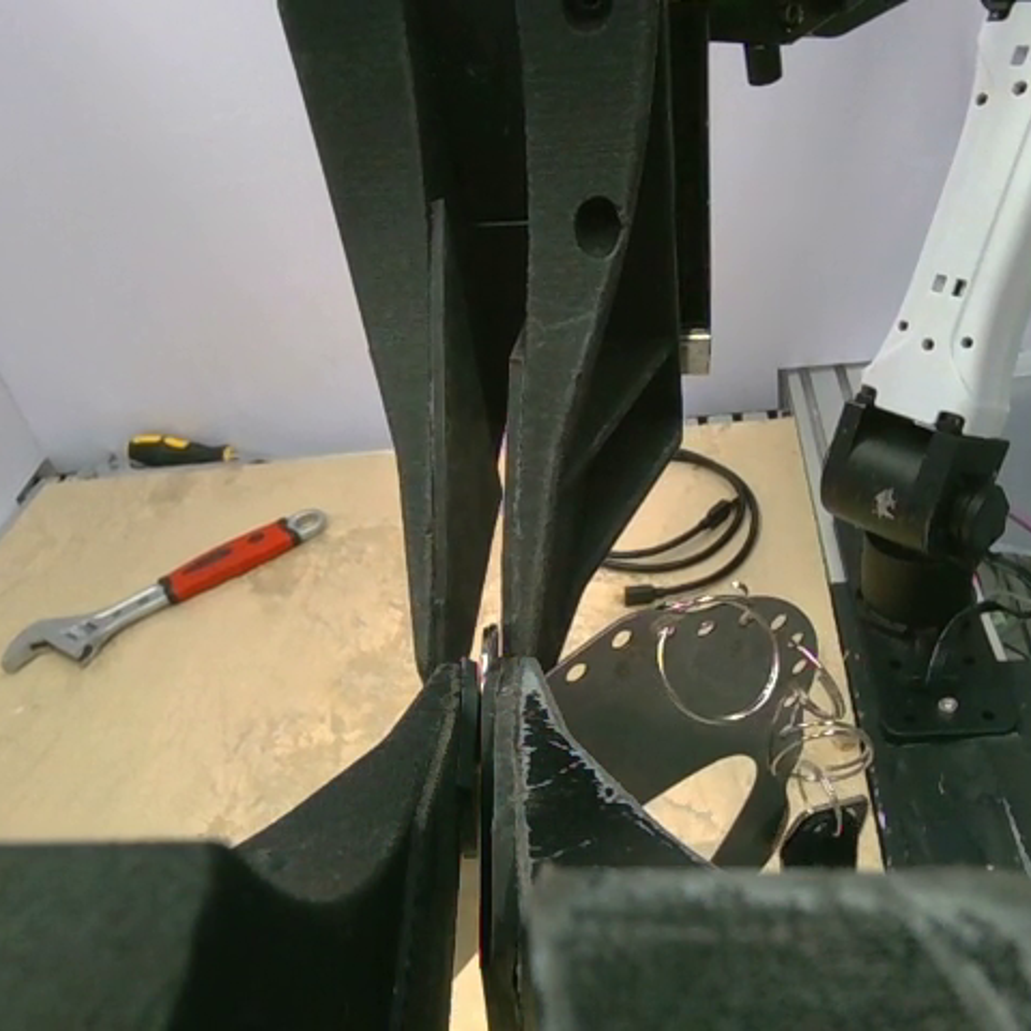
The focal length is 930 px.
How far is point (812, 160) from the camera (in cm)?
68.8
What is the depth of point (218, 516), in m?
0.797
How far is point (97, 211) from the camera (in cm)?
77.4
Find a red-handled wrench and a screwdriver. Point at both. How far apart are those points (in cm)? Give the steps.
Red-handled wrench: pixel (74, 634), depth ~ 68.0 cm
Screwdriver: pixel (155, 449), depth ~ 90.7 cm
Offset across the image ~ 15.8 cm
Depth offset = 90.7 - 68.0 = 22.7 cm
Straight-line distance = sqrt(offset across the image**2 + depth offset**2) = sqrt(15.8**2 + 22.7**2) = 27.7 cm
